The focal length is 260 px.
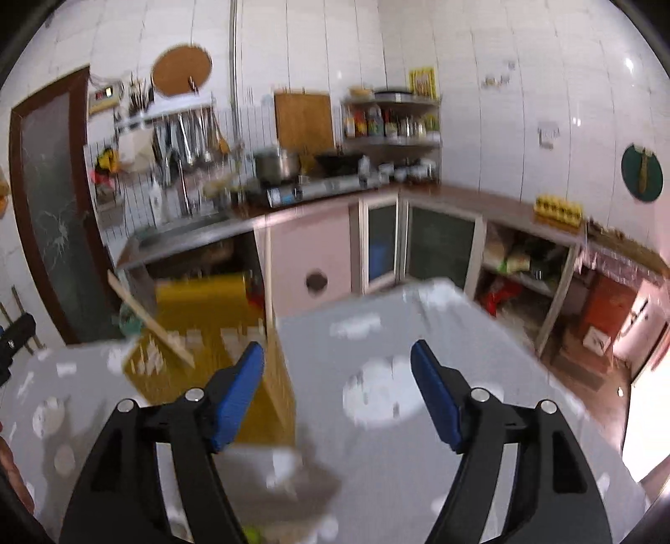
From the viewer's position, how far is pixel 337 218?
134.7 centimetres

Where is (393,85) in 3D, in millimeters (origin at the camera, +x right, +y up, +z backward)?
(493, 1625, -1741)

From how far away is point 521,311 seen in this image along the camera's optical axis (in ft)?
3.94

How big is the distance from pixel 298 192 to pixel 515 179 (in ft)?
4.56

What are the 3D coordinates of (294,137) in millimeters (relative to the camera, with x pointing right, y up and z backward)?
(-272, 902, -1511)

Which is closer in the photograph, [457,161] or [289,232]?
[289,232]

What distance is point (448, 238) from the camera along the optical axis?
132.7 centimetres

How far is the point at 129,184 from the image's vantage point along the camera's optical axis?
1018 mm

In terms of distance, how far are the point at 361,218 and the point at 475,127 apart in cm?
110.2

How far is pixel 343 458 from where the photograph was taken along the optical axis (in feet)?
0.71

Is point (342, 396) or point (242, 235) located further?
point (242, 235)

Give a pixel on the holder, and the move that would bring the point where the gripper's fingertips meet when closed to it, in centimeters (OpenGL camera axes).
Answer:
[201, 331], offset (-14.2, -2.2, -11.0)

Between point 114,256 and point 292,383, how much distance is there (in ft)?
4.85

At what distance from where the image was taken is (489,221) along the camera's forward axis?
110.7 centimetres

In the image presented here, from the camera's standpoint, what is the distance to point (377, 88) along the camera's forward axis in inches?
69.04

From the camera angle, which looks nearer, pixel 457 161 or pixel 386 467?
pixel 386 467

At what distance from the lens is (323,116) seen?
1.57m

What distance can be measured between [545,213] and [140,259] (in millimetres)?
1849

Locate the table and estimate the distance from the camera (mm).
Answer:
(460, 334), 363 mm
